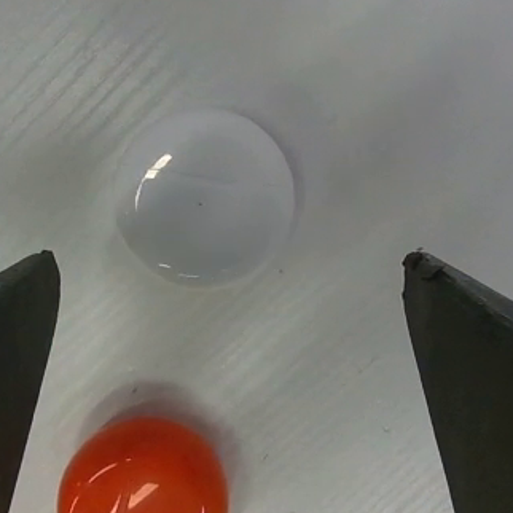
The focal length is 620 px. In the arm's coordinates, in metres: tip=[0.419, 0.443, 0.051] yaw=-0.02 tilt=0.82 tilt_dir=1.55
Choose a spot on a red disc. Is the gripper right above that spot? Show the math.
Red disc: at (144, 488)
Going straight down, the gripper lands at: (229, 244)
Offset right in the picture: about -0.024 m
Offset up in the picture: about -0.065 m
Picture right, in the arm's axes = (cos(yaw), sin(yaw)) = (cos(-0.02), sin(-0.02)) = (1.000, -0.020)
Picture up, in the arm's axes = (-sin(yaw), cos(yaw)) = (0.020, 1.000)
Move = offset right * picture right + offset up * picture up = -0.024 * (1.000, -0.020) + (-0.065) * (0.020, 1.000) = (-0.025, -0.065) m
Target = tip + move = (0.419, 0.443) + (-0.025, -0.065) = (0.394, 0.378) m
Distance to move = sqrt((-0.025)^2 + (-0.065)^2) = 0.070 m
Lined up (within 0.02 m)? 0.070 >= 0.02, so no
